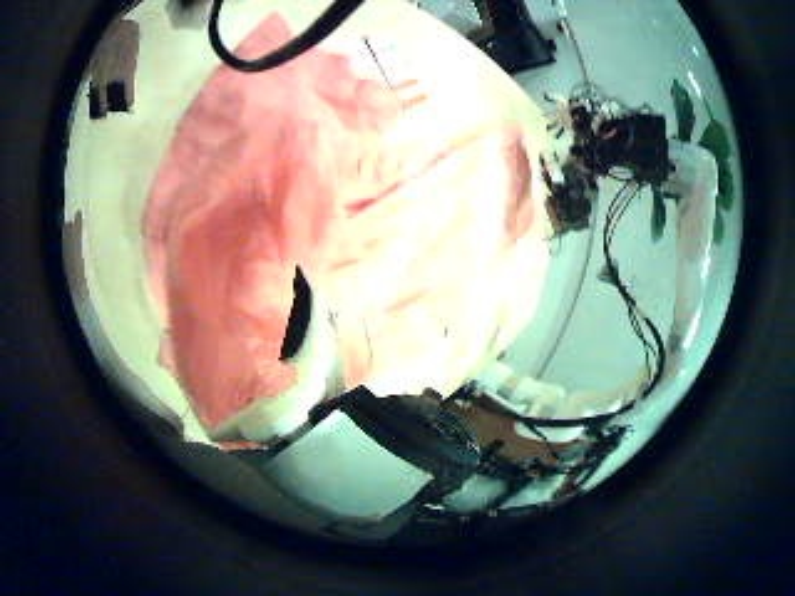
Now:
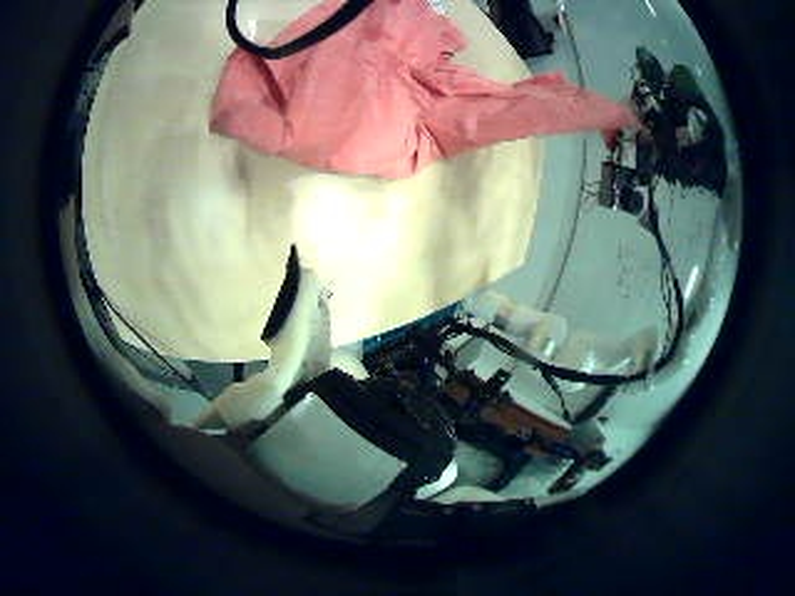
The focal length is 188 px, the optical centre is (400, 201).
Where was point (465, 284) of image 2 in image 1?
[469, 372]
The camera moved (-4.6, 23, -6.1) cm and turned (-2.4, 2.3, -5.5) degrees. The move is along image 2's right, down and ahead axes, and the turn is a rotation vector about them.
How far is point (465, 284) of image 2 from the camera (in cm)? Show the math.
In image 1: (469, 372)
Lens distortion: too large to triangulate
Estimated depth ≈ 44.1 cm
